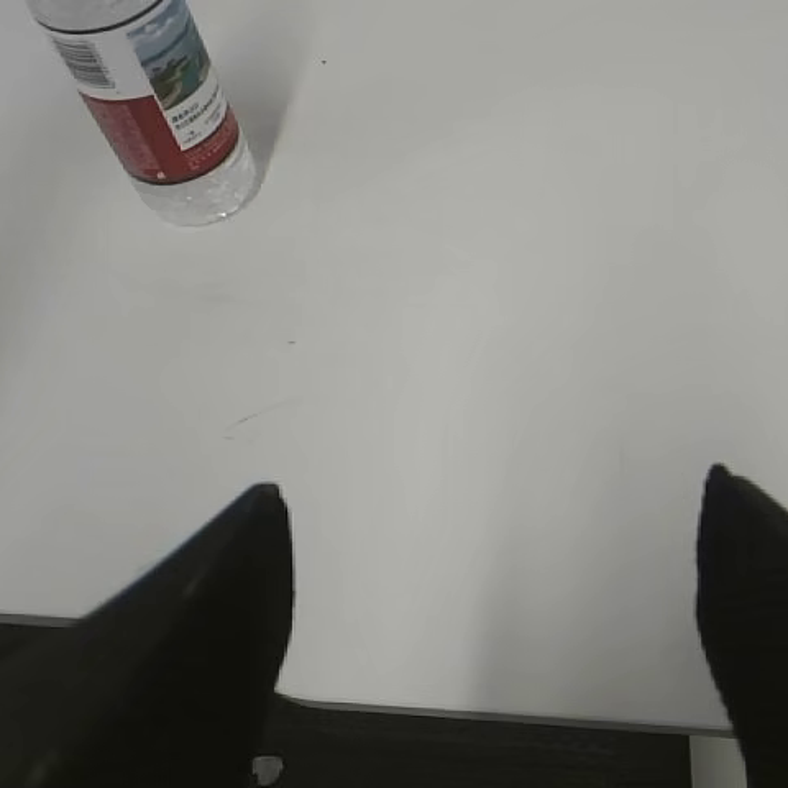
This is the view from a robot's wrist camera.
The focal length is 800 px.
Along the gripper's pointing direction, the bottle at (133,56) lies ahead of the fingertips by 29 centimeters.
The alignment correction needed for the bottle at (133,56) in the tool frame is 15 centimeters left and 5 centimeters up.
